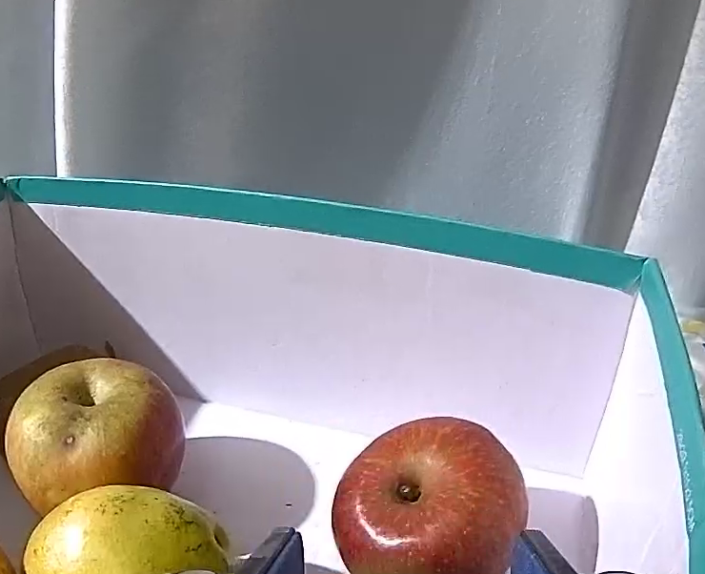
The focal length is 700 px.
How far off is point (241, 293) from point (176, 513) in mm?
116

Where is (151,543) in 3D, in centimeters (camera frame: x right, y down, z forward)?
(-5.8, 7.1, 18.8)

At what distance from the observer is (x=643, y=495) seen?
0.194m

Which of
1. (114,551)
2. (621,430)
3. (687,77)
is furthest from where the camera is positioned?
(687,77)

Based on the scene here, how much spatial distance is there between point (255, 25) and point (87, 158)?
119mm

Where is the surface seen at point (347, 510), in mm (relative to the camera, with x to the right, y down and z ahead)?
(-2, 73, 226)

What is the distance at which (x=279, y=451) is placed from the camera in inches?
11.93

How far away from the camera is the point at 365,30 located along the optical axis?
366 millimetres

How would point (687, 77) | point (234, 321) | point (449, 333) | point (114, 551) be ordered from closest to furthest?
point (114, 551), point (449, 333), point (234, 321), point (687, 77)

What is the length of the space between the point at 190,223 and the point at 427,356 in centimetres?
11.1

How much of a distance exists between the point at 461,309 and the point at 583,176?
174 millimetres

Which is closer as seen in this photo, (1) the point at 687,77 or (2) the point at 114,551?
(2) the point at 114,551

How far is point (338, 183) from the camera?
414 millimetres

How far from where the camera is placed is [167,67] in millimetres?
364

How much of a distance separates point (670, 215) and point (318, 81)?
21.9 centimetres

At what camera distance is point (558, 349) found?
0.869 feet

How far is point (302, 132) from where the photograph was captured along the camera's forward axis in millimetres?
396

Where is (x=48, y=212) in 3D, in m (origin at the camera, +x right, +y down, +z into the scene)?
(-0.139, -0.037, 0.304)

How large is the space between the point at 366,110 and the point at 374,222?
5.80 inches

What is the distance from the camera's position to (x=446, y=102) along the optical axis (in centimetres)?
38.8

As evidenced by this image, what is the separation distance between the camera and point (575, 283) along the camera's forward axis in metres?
0.250

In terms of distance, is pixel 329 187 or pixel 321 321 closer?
pixel 321 321

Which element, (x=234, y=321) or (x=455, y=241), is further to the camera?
(x=234, y=321)
